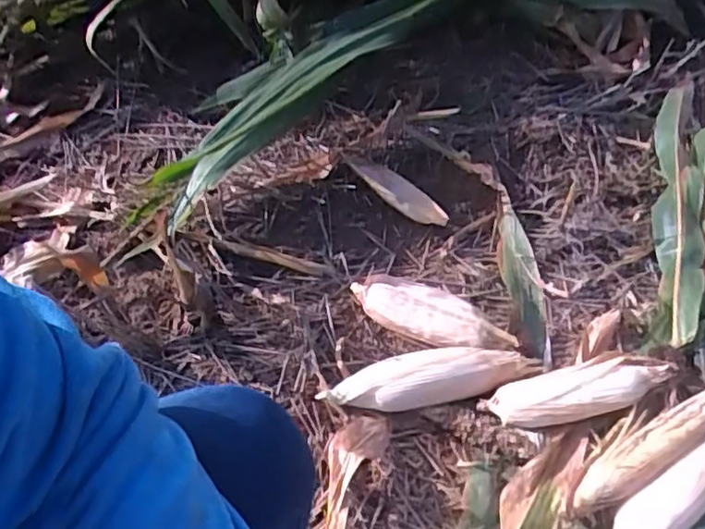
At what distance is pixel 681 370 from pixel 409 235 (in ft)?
1.581

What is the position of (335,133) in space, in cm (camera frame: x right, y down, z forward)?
(-3.7, -28.4, 136.4)

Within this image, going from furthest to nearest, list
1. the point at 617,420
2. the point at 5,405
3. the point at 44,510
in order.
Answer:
the point at 617,420 > the point at 44,510 > the point at 5,405

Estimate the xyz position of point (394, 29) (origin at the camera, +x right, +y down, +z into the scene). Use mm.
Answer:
(90, -518, 1393)

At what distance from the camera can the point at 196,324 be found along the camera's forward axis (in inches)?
38.70

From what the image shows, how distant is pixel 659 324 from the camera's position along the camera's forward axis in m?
0.991

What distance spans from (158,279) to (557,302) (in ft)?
2.198

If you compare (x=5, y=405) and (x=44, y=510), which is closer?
(x=5, y=405)

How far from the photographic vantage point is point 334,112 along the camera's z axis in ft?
4.528

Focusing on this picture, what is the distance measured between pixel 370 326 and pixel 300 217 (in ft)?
0.836

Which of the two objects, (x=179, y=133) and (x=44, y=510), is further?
(x=179, y=133)

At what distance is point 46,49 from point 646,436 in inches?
67.77

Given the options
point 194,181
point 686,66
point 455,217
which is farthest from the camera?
point 686,66

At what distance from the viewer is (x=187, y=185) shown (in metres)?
1.080

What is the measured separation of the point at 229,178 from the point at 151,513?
37.27 inches

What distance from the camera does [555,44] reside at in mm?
1578

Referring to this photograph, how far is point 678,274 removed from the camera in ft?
3.445

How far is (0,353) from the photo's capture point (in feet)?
0.830

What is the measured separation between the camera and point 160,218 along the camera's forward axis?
86.4cm

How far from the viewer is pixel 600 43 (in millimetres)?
1454

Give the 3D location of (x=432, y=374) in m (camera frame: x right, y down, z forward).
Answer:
(0.111, 0.152, 0.881)

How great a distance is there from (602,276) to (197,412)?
2.743ft

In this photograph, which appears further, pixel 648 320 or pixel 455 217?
pixel 455 217
